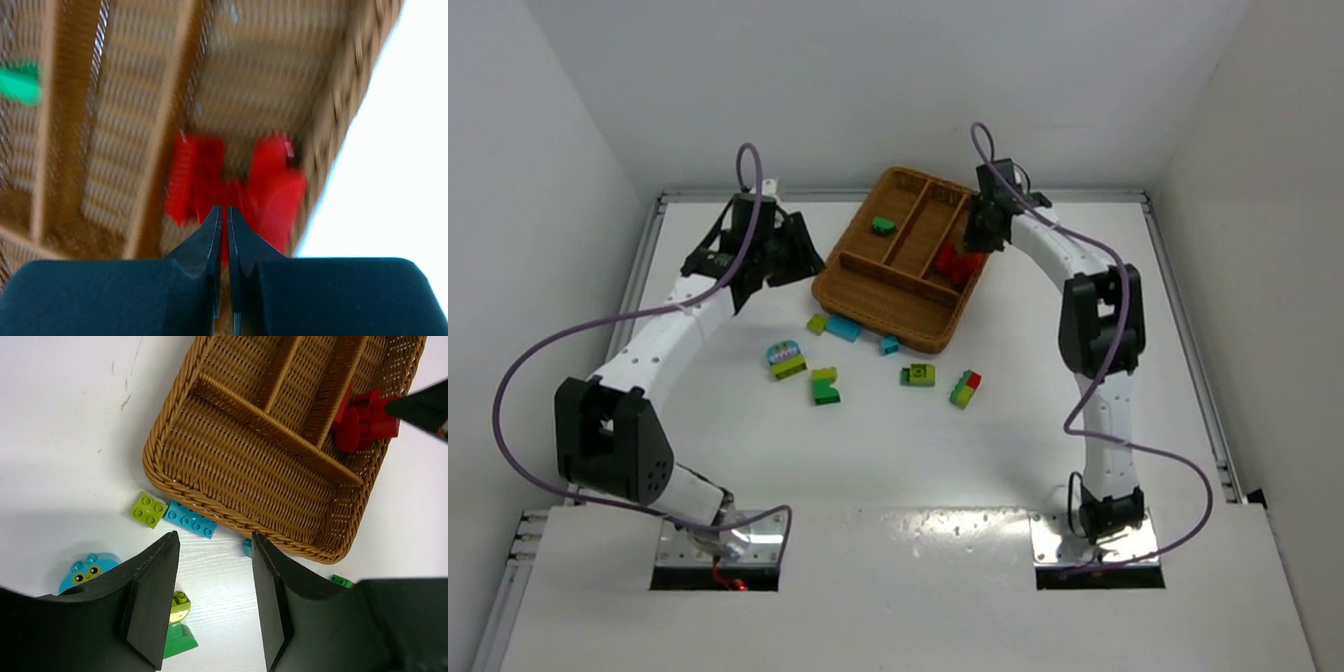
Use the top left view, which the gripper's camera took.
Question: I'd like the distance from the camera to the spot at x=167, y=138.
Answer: 17.9 centimetres

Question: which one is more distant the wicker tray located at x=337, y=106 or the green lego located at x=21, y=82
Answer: the green lego

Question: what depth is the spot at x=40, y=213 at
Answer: 21.6 centimetres

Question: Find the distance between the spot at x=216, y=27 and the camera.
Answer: 19.4 centimetres

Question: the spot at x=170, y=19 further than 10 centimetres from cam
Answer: yes

